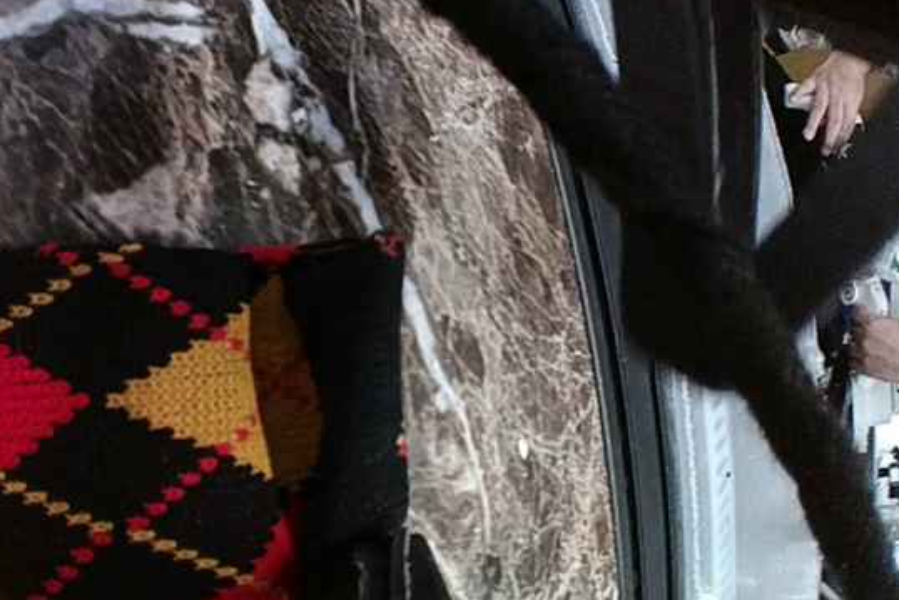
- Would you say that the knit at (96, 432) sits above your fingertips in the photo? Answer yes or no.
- yes
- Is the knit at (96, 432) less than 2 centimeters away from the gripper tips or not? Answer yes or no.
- no
